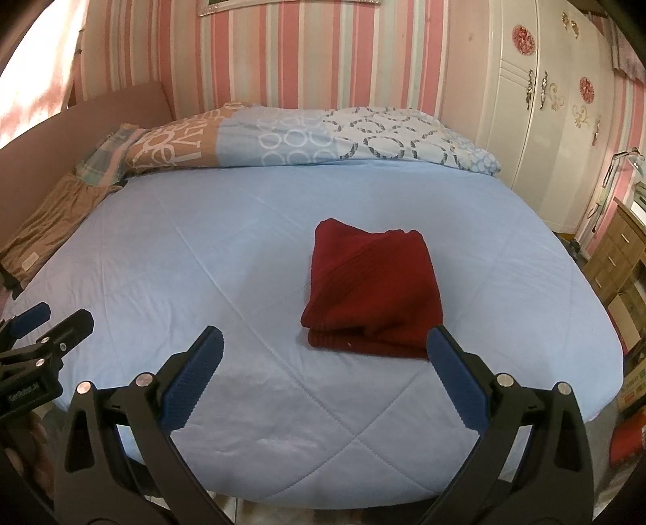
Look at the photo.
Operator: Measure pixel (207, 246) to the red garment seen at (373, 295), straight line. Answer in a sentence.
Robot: A string stretched from pixel (207, 246) to the red garment seen at (373, 295) would measure 39.4 cm.
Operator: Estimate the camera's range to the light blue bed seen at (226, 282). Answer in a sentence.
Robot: The light blue bed seen at (226, 282) sits 44.7 cm from the camera.
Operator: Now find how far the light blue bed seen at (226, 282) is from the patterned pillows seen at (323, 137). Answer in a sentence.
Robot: In the real scene, the patterned pillows seen at (323, 137) and the light blue bed seen at (226, 282) are separated by 70.4 cm, point to point.
